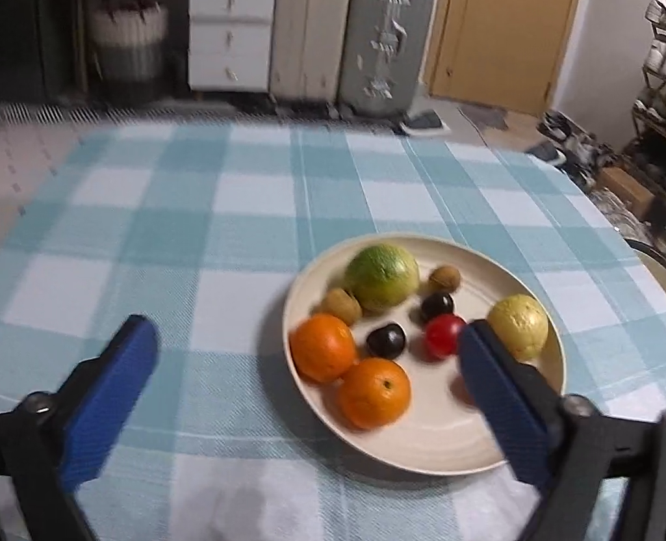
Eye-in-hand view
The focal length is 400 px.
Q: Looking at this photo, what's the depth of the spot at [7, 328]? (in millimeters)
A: Roughly 240 mm from the viewpoint.
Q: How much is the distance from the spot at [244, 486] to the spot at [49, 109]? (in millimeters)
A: Roughly 2192 mm in a straight line.
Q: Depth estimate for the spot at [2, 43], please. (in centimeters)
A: I'd estimate 127.9 cm.
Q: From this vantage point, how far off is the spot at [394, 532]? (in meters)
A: It's 0.200 m away.
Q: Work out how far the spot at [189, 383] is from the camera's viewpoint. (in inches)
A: It's roughly 10.0 in from the lens.
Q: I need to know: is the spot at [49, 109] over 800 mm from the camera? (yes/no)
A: yes
